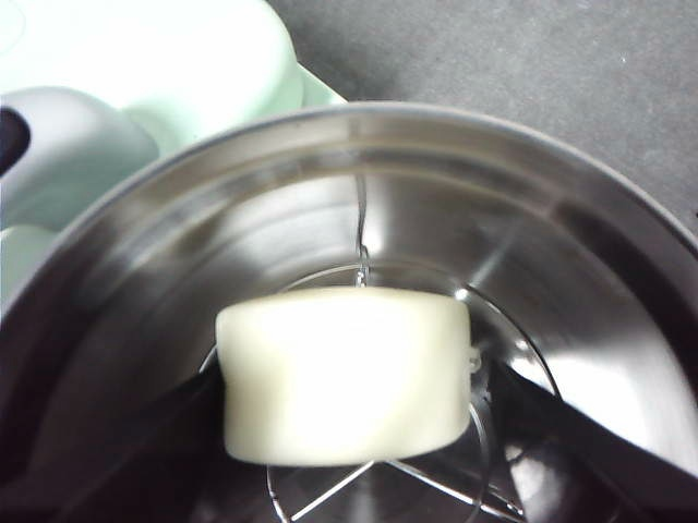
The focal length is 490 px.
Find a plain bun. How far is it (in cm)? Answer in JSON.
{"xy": [344, 371], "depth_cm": 9.5}
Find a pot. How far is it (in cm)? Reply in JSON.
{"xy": [436, 185], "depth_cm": 10.4}
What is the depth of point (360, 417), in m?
0.094
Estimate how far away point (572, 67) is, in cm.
25.6
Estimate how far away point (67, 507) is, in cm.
6.7
